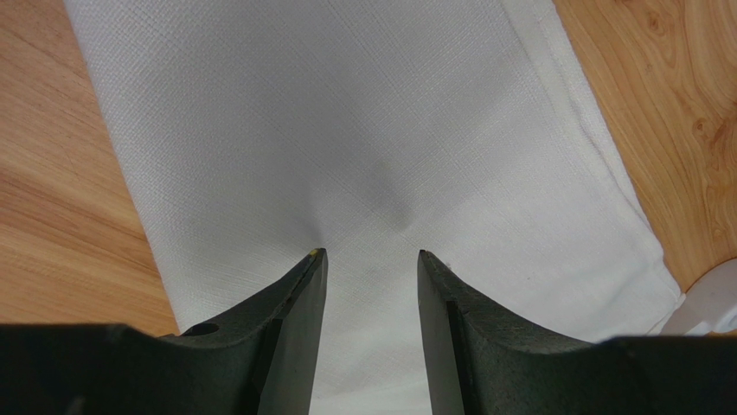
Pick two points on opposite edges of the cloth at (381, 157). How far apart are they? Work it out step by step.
True size ~ 17.8 cm
Endpoints: (150, 242), (586, 83)
Apparent size = sqrt((586 - 150)**2 + (242 - 83)**2) = 464 px
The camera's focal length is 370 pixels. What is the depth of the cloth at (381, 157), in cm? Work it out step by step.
Distance = focal length * true size / apparent size = 370 * 17.8 / 464 = 14.2 cm
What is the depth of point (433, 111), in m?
0.14
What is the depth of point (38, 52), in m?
0.09
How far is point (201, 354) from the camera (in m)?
0.04
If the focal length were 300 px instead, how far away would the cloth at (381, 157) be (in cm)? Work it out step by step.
Distance = focal length * true size / apparent size = 300 * 17.8 / 464 = 11.5 cm
